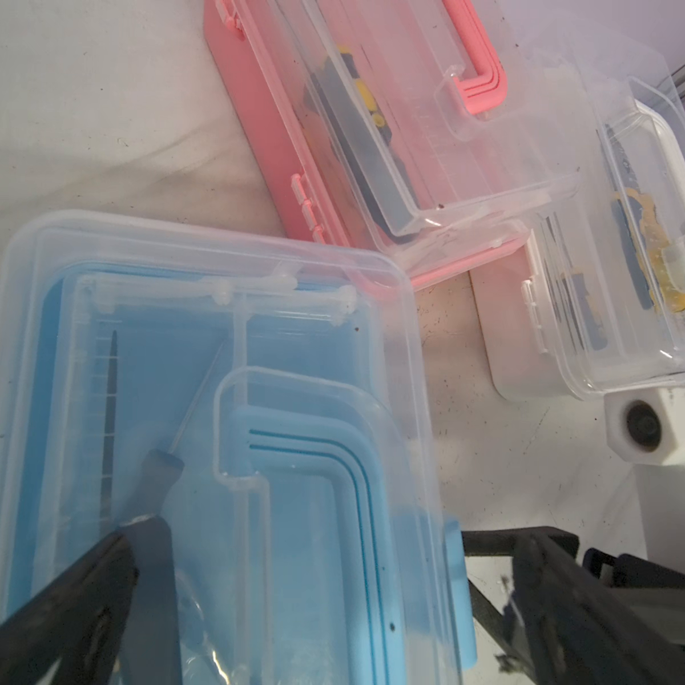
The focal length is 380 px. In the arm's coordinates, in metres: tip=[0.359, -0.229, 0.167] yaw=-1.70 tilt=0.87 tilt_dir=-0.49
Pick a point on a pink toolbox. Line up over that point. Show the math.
Pink toolbox: pixel (404, 136)
Spot straight below the gripper: (231, 510)
Gap right in the image ≈ 0.060 m
Gap up in the image ≈ 0.181 m
Image right, in the arm's axes = (cos(yaw), sin(yaw)) = (cos(-1.70), sin(-1.70)) = (-0.129, -0.992)
Image up, in the arm's axes = (-sin(yaw), cos(yaw)) = (0.992, -0.129)
Move = gap right × image right + gap up × image up = 0.060 × (-0.129, -0.992) + 0.181 × (0.992, -0.129) = (0.172, -0.083) m
New position = tip + move = (0.359, -0.229) + (0.172, -0.083) = (0.531, -0.312) m
Length of the move = √(0.172² + (-0.083)²) = 0.191 m
Already lined up (within 0.02 m)? 0.191 ≥ 0.02, so no
